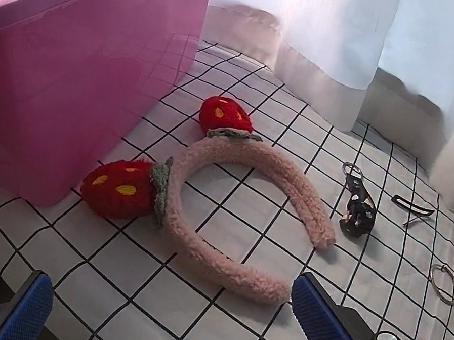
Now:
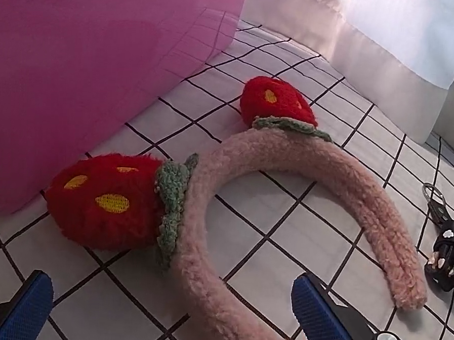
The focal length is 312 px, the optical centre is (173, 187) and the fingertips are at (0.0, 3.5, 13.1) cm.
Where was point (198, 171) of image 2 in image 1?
[173, 167]
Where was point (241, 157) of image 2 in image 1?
[199, 156]
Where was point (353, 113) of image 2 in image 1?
[287, 114]
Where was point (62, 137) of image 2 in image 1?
[80, 151]
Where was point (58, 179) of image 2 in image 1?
[87, 179]
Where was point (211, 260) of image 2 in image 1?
[186, 218]
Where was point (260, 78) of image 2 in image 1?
[212, 98]
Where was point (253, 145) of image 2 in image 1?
[207, 148]
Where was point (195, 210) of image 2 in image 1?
[173, 190]
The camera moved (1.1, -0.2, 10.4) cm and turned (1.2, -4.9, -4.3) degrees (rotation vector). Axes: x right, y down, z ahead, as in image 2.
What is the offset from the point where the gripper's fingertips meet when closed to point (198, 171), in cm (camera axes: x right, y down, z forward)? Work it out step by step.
Same point in image 1: (173, 167)
Lens distortion: small
Without the rotation = (173, 167) rotated by (-1.2, 4.9, 4.3) degrees = (201, 175)
Disparity in y = 175 - 171 = 4 px, too small to triangulate
Depth by eye ≈ 15.3 cm
Right of the camera = (x - centre x) · depth / focal length = (198 - 173) · 15.3 / 312 = 1.2 cm
Down from the camera = (y - centre y) · depth / focal length = (171 - 187) · 15.3 / 312 = -0.8 cm
From the fingertips = (right, down, depth) - fingertips = (1.2, -0.8, 15.3) - (0.0, 3.5, 13.1) = (1.2, -4.3, 2.2) cm
Between the fingers? no
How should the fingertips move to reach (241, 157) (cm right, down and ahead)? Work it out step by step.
Same point in image 1: (199, 156)
Lens distortion: small
Without the rotation = (199, 156) rotated by (-1.2, 4.9, 4.3) degrees = (228, 165)
Disparity in x = 228 - 241 = -13 px
Pixels from centre = 228 - 173 = 55 px
Depth = (focal length · move right - pixels from centre · move ahead) / disparity = (312 · 1.1 - 55 · 10.4) / (-13) = (343.2 - 572) / (-13) = -228.8 / (-13) = 17.6 cm
Right of the camera = (x - centre x) · depth / focal length = (241 - 173) · 17.6 / 312 = 3.8 cm
Down from the camera = (y - centre y) · depth / focal length = (157 - 187) · 17.6 / 312 = -1.7 cm
From the fingertips = (right, down, depth) - fingertips = (3.8, -1.7, 17.6) - (0.0, 3.5, 13.1) = (3.8, -5.2, 4.5) cm
Between the fingers? no
